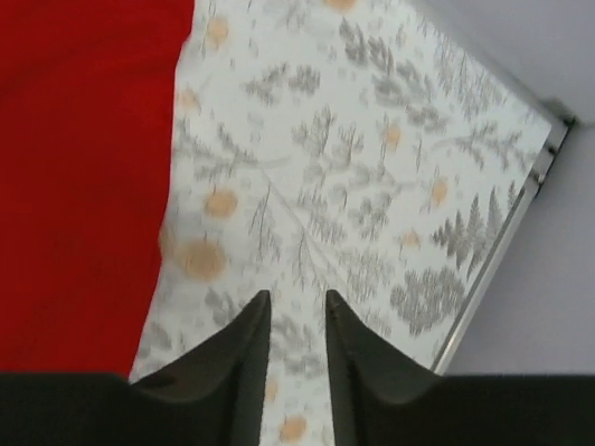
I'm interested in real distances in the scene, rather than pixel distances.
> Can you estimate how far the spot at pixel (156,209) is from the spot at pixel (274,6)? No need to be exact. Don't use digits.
Six inches.
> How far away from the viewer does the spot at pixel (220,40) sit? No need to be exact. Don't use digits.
Eleven inches.
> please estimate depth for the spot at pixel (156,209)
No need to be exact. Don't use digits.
Eleven inches.
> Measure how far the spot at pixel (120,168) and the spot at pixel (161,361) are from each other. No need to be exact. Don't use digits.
Five inches.
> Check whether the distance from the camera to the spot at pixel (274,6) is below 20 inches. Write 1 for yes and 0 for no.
1
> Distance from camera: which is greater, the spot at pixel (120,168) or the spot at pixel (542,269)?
The spot at pixel (542,269).
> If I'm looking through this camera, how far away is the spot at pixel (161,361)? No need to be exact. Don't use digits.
Eleven inches.
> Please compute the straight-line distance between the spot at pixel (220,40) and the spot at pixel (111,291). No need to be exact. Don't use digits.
Seven inches.
